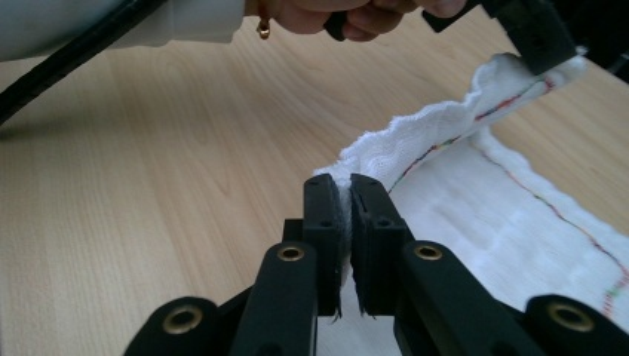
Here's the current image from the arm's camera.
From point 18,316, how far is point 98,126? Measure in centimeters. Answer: 13.2cm
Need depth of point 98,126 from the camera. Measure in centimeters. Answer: 23.6cm
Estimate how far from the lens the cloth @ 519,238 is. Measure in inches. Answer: 8.8in
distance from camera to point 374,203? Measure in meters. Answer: 0.088m
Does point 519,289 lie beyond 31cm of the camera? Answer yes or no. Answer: No
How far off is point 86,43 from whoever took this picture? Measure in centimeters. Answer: 17.9cm
